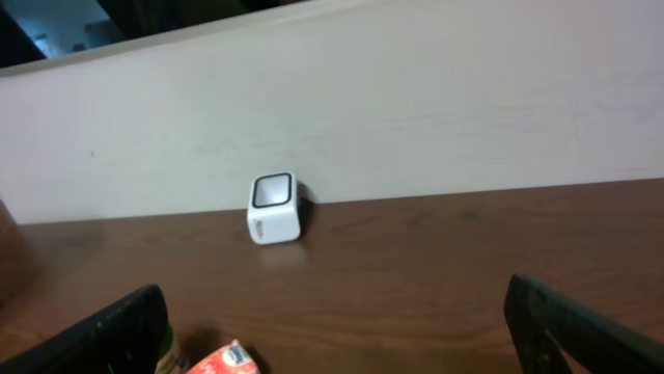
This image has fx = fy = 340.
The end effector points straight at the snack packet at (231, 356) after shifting four inches left and nine inches down.
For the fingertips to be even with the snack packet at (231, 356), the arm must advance seven inches.
